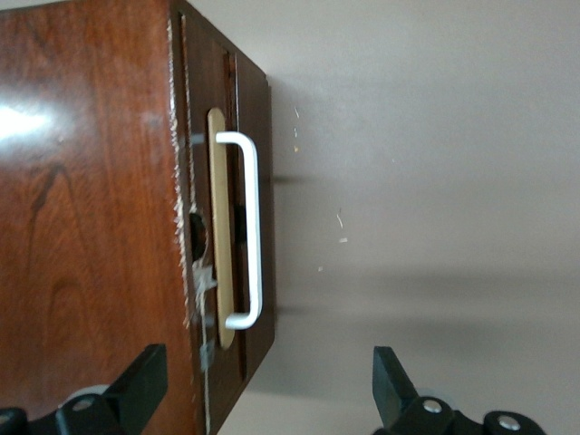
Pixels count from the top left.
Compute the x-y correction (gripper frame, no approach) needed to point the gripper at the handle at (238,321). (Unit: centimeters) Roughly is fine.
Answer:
Shift 4cm left and 3cm down.
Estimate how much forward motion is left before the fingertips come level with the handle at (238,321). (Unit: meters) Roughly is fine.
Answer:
0.13m in the pointing direction.
